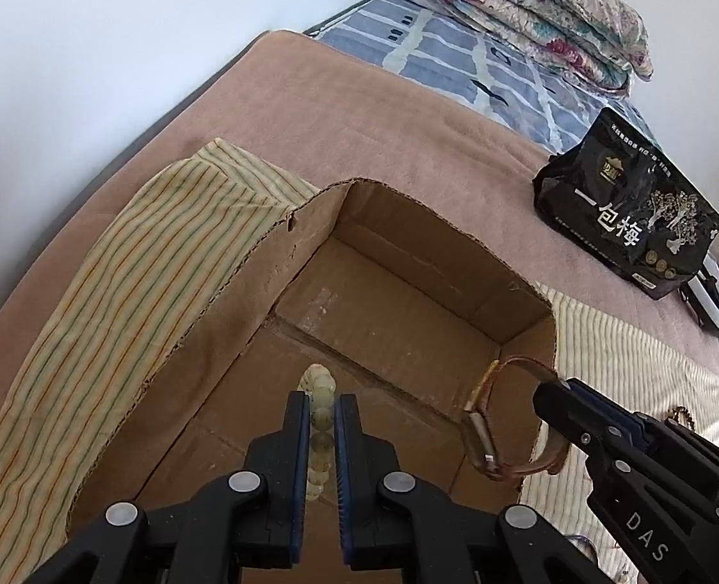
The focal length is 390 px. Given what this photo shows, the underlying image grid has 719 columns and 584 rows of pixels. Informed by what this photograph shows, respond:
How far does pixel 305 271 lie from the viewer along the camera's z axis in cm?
25.9

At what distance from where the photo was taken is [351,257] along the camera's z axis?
10.95 inches

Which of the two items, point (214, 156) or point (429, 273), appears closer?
point (429, 273)

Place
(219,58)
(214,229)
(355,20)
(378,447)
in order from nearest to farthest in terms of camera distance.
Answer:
(378,447) < (214,229) < (219,58) < (355,20)

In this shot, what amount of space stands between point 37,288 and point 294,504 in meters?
0.244

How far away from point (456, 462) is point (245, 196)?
0.240 meters

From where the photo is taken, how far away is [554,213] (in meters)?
0.399

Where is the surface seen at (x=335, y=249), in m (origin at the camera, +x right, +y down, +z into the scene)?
(-0.017, -0.030, 0.277)

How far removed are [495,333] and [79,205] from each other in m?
0.349

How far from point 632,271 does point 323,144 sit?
38.7 centimetres

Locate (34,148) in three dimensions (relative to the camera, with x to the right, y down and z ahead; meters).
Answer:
(-0.216, -0.101, 0.187)

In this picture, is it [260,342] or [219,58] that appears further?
[219,58]

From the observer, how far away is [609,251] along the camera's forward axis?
396 mm

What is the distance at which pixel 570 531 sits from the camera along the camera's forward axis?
0.740 ft

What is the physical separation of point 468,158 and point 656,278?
283 millimetres

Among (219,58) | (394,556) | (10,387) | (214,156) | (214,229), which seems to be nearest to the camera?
(394,556)

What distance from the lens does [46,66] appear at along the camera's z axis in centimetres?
16.0

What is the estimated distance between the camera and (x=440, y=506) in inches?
2.61

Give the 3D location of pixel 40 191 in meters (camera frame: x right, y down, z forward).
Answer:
(-0.228, -0.077, 0.210)

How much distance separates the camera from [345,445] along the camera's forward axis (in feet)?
0.291

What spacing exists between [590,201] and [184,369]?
40.9 centimetres

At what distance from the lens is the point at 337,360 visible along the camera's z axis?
236 millimetres

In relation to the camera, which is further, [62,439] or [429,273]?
[429,273]
